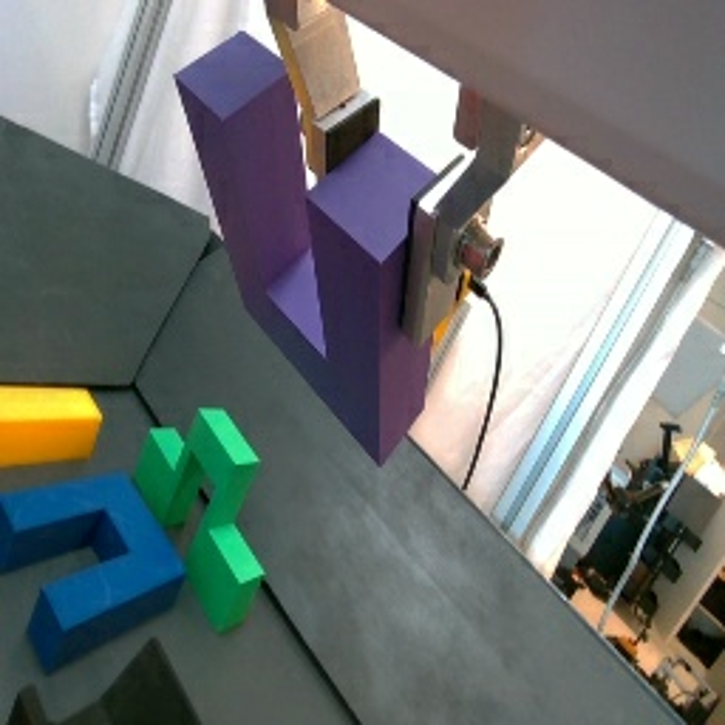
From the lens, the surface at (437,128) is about 23 inches away.
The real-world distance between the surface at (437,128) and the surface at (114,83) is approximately 27 inches.
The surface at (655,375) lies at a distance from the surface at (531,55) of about 20 inches.
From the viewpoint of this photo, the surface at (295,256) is 8 inches away.
